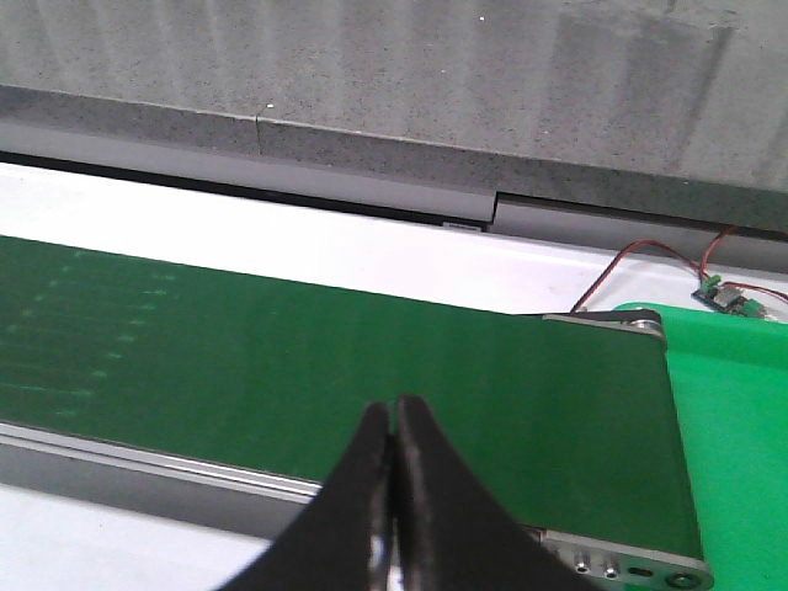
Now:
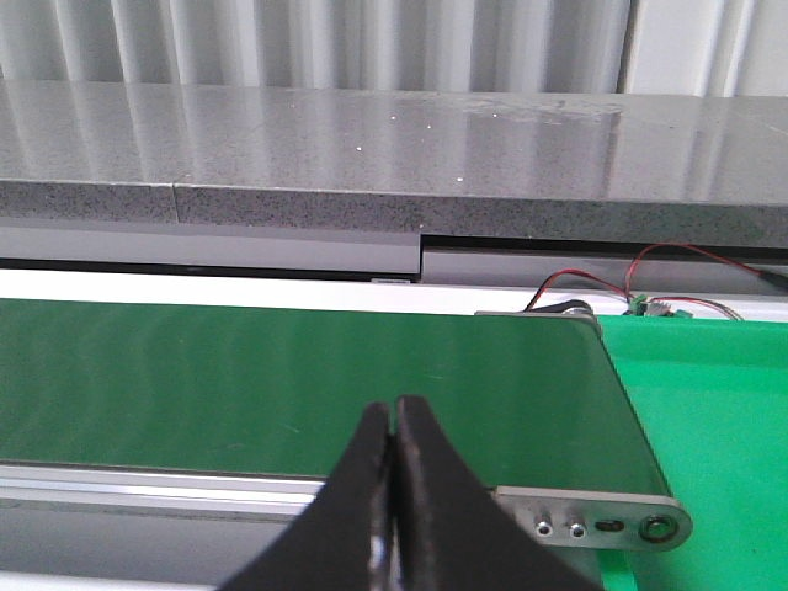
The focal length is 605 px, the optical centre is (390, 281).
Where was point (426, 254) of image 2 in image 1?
[501, 205]
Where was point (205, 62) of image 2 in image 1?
out of view
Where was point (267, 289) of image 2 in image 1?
[342, 227]
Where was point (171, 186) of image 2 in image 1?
[255, 120]
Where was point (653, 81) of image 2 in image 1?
out of view
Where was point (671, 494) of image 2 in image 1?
[702, 555]
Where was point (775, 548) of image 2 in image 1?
out of view
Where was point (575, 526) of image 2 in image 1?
[610, 571]
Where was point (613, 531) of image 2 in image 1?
[643, 575]
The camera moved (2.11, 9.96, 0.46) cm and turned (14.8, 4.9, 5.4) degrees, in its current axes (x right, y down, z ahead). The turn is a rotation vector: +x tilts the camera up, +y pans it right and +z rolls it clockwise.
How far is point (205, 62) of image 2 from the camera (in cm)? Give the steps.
Same point in image 1: out of view, so can't triangulate
Depth ≈ 104.4 cm
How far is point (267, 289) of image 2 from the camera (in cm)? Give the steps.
Same point in image 1: (342, 227)
Lens distortion: small
With the camera's turn undone = (342, 227) rotated by (-14.8, -4.9, -5.4) degrees = (291, 392)
Disparity in y = 392 − 289 = 103 px
Pixels from centre = 392 − 281 = 111 px
Depth = (focal length × move down − pixels from centre × move ahead) ÷ disparity = (605 × 9.96 − 111 × 0.46) ÷ 103 = (6025.8 − 51.06) ÷ 103 = 5974.74 ÷ 103 = 58.0 cm
